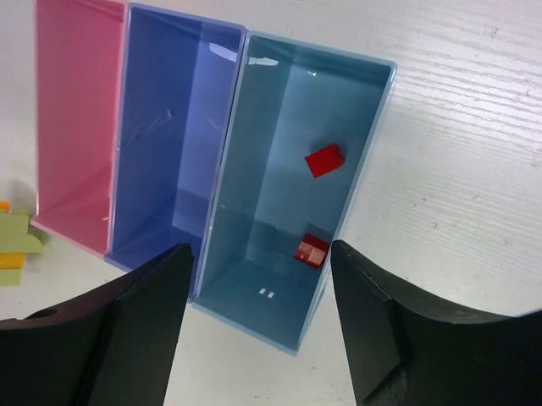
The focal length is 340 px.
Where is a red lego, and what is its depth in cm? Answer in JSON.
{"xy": [328, 158], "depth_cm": 21.8}
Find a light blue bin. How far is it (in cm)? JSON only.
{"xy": [307, 97], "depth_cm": 22.7}
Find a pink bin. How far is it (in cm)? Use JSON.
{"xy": [80, 33], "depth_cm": 23.6}
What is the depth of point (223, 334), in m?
0.312
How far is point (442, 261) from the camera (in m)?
0.226
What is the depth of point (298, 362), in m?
0.289
